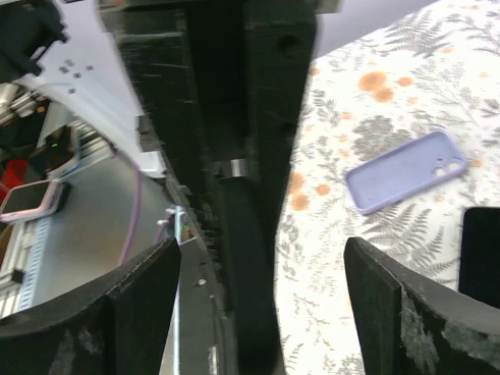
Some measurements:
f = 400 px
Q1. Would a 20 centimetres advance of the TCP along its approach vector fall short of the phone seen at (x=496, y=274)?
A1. No.

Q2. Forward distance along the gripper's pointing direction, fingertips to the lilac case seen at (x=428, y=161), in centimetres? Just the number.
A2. 29.9

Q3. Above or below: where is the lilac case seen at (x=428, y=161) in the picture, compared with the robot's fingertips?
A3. Above.

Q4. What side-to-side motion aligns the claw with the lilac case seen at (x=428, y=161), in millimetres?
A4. 224 to the right

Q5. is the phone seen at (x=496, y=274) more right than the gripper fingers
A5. Yes.

